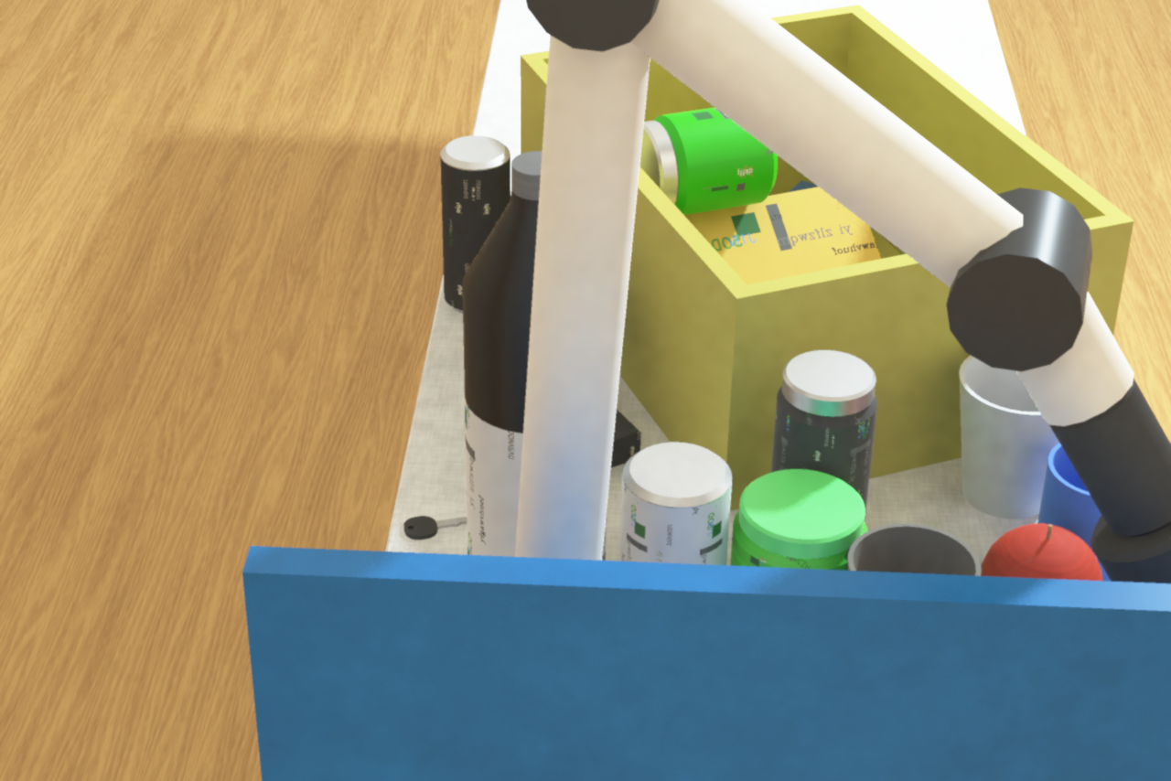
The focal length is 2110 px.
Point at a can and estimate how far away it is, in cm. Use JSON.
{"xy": [470, 204], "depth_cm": 159.5}
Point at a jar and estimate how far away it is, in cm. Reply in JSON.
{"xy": [706, 161], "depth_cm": 151.8}
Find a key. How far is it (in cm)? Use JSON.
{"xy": [428, 526], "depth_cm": 141.7}
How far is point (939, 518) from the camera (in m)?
1.438
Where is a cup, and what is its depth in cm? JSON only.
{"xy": [1002, 442], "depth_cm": 139.7}
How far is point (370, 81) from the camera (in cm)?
355.7
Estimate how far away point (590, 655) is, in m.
0.977
